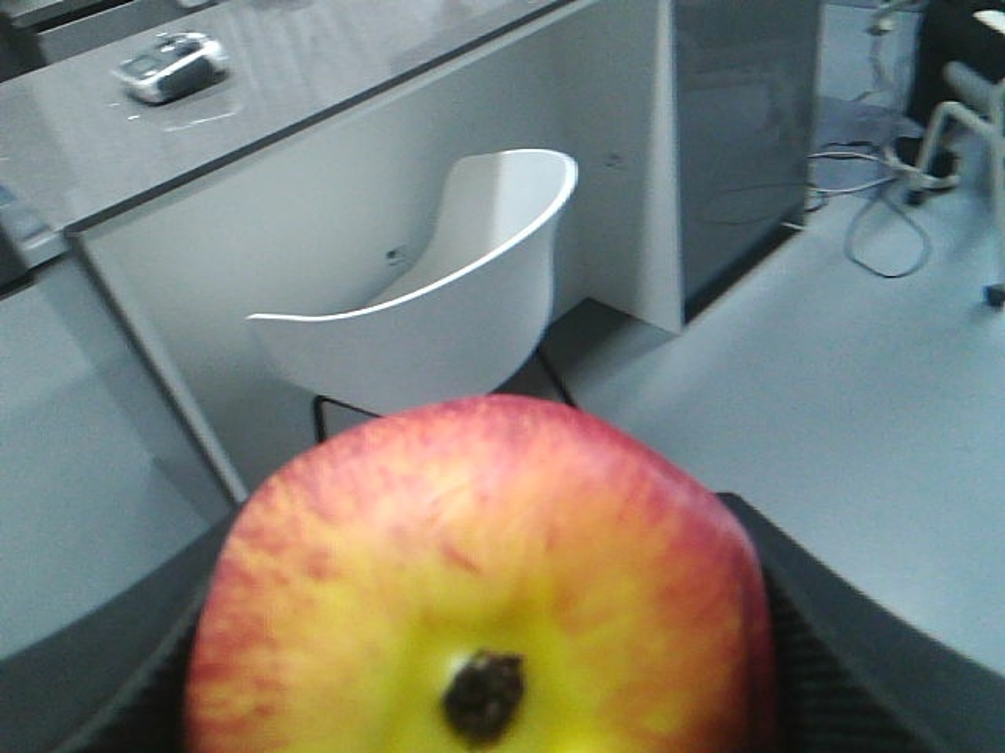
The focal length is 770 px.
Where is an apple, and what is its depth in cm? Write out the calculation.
Location: (473, 573)
Opposite edges: (214, 574), (760, 574)
Size in the image = 760 - 214 = 546 px
True size ≈ 6.2 cm
Distance = focal length × true size / size in the image = 770 × 6.2 / 546 = 8.7 cm
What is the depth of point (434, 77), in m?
1.186
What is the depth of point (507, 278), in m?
1.087
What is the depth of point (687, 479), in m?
0.097
